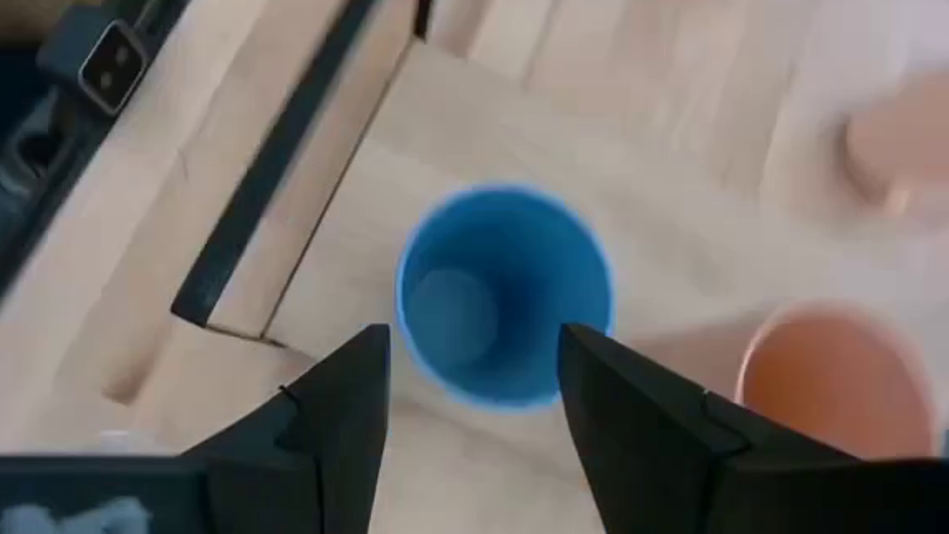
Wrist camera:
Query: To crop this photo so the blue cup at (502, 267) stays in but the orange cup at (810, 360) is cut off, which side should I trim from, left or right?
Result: Right
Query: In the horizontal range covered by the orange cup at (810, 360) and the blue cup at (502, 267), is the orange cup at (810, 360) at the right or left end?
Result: Right
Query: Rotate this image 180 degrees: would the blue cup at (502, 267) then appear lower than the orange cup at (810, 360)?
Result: Yes
